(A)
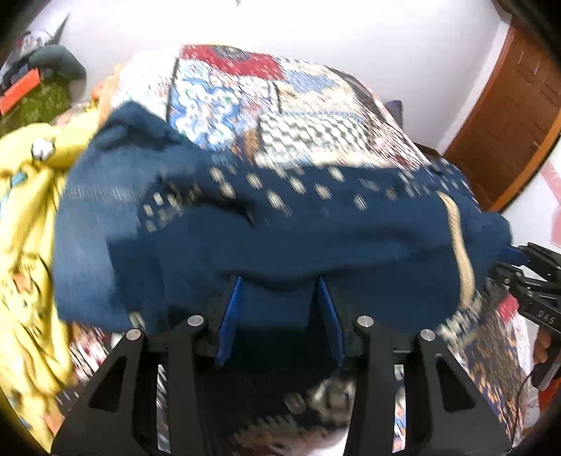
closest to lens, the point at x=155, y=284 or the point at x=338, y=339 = point at x=338, y=339
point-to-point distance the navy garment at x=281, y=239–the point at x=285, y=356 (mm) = 72
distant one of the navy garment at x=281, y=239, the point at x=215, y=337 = navy garment at x=281, y=239
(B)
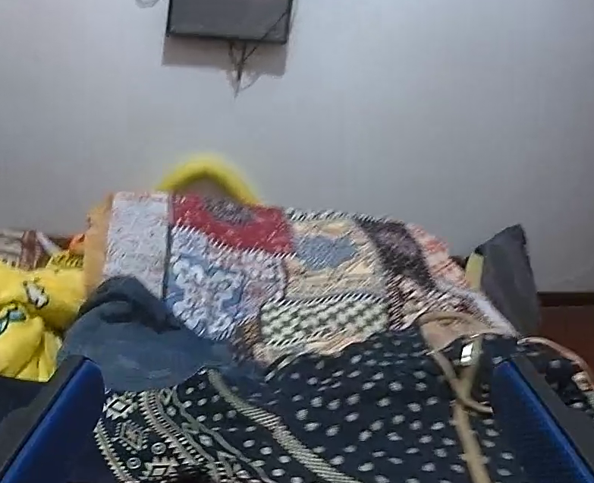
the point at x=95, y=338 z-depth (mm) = 538
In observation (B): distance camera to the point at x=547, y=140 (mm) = 1666
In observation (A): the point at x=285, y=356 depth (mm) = 108
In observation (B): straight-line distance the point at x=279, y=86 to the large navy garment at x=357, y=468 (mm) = 1316
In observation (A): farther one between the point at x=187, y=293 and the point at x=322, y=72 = point at x=322, y=72
